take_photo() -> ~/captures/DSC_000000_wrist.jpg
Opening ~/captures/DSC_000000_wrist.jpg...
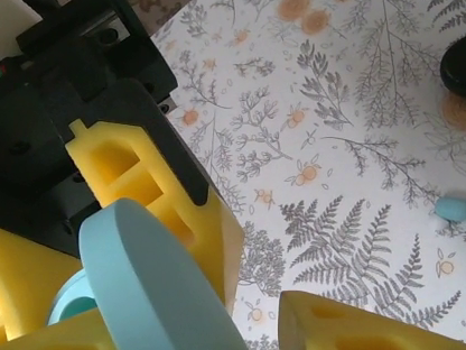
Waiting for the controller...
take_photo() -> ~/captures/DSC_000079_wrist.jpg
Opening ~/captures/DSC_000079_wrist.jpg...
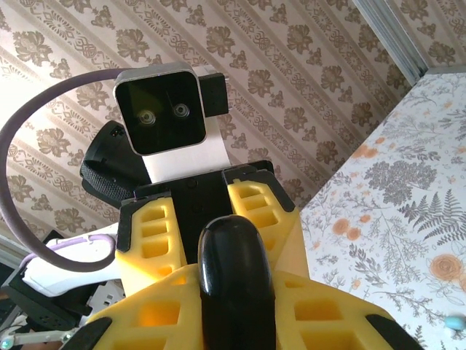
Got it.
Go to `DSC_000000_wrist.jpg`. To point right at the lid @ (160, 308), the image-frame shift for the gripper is up.
